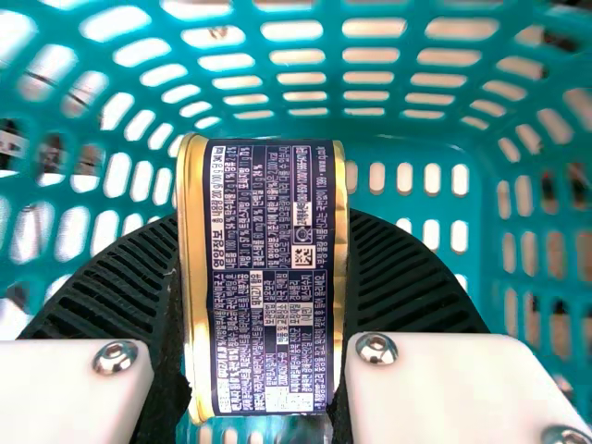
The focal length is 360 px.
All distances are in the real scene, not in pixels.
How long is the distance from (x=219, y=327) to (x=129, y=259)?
0.107 ft

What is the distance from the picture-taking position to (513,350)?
6.8 cm

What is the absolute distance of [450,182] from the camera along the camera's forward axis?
230mm

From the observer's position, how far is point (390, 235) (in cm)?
11.5

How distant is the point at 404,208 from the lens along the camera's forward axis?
0.23m

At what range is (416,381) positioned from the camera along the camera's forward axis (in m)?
0.06

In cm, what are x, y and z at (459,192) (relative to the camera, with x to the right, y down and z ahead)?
(10.4, -1.5, 22.9)

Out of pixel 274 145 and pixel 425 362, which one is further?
pixel 274 145

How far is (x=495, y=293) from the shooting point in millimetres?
212

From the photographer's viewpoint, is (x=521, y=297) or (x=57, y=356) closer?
(x=57, y=356)

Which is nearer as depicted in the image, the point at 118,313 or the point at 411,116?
the point at 118,313

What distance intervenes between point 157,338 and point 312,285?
1.77 inches

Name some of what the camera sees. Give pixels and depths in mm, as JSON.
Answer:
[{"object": "can", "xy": [268, 323], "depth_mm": 107}]

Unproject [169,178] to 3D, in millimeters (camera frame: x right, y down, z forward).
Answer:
(-84, -25, 239)

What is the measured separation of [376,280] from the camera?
0.10m

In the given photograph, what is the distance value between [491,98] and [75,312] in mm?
196

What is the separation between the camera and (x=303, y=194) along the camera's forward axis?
0.342ft

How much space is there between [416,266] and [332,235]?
0.03 m
